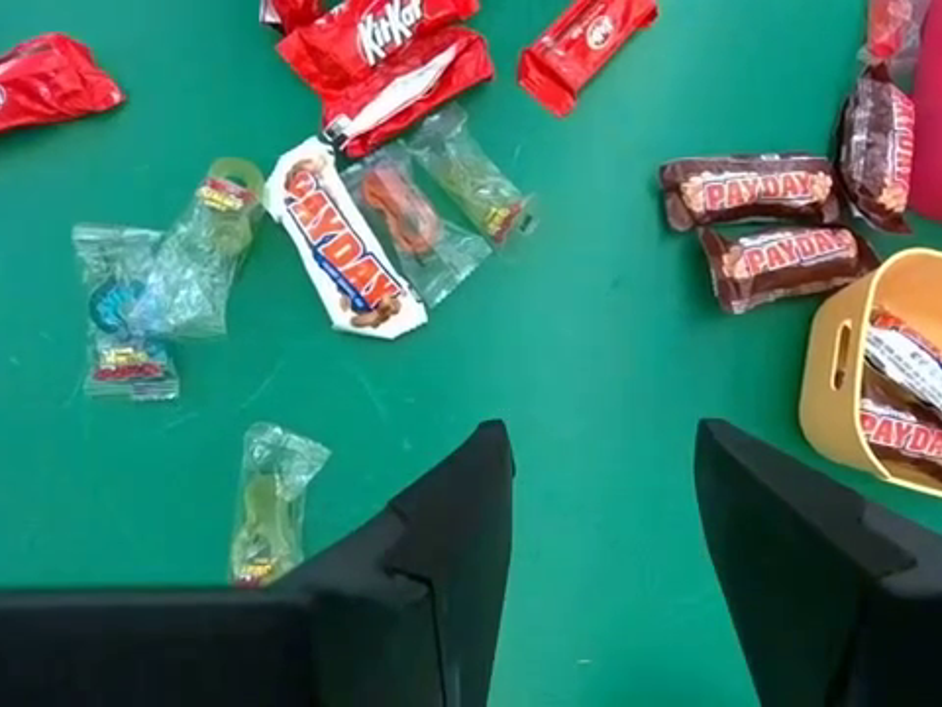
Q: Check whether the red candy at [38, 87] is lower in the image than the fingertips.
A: No.
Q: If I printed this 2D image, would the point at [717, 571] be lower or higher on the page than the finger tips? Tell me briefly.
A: The point at [717, 571] is lower in the 2D image.
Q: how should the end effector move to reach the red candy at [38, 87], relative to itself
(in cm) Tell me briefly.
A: It's 22.2 centimeters left, 6.7 centimeters up and 19.2 centimeters forward.
